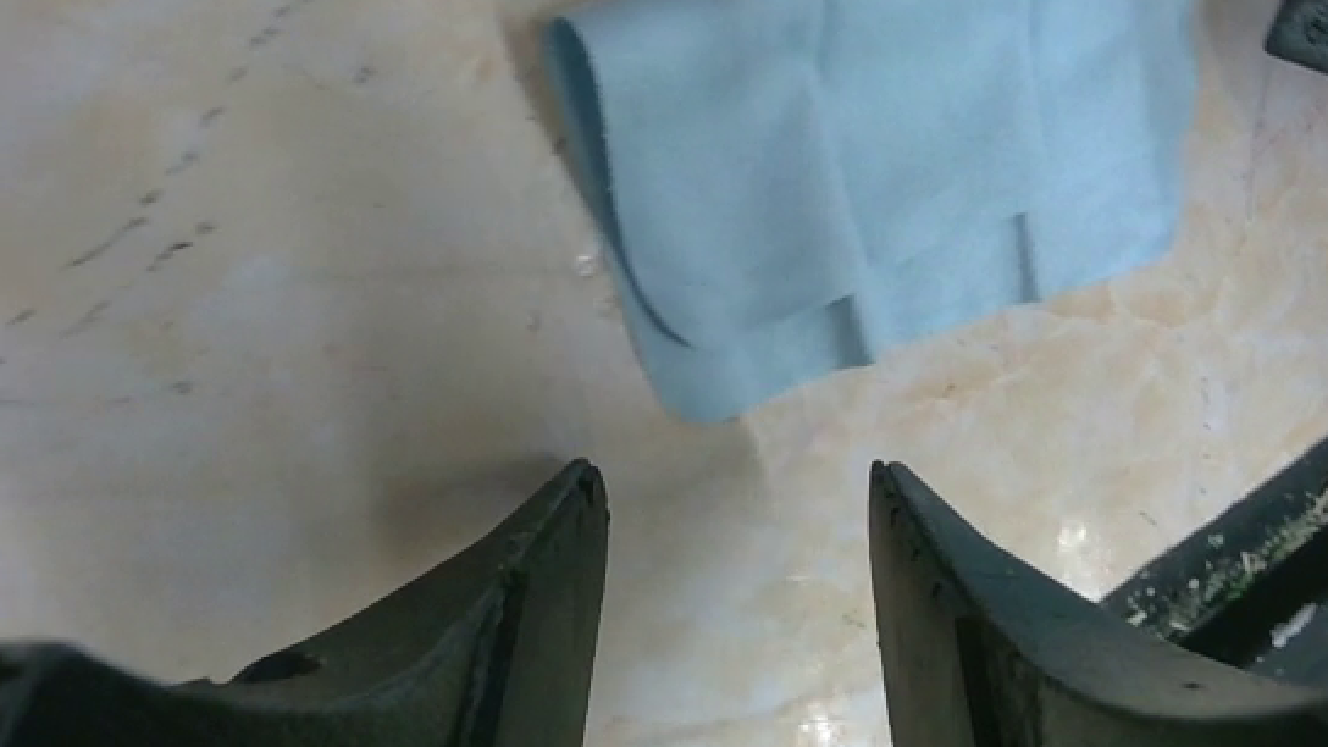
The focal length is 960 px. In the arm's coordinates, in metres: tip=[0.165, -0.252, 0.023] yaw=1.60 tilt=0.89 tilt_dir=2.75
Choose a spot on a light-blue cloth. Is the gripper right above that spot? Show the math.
Light-blue cloth: at (853, 142)
Spot straight below the gripper: (701, 472)
Error right in the image ~ 0.028 m
Error up in the image ~ 0.056 m
Image right, in the arm's axes = (cos(yaw), sin(yaw)) = (cos(1.60), sin(1.60)) = (-0.029, 1.000)
Image up, in the arm's axes = (-sin(yaw), cos(yaw)) = (-1.000, -0.029)
Move = error right * image right + error up * image up = 0.028 * (-0.029, 1.000) + 0.056 * (-1.000, -0.029) = (-0.057, 0.026) m
Target = tip + move = (0.165, -0.252) + (-0.057, 0.026) = (0.108, -0.226) m
Length of the move = sqrt((-0.057)**2 + 0.026**2) = 0.063 m
Lined up (within 0.02 m)? 0.063 >= 0.02, so no
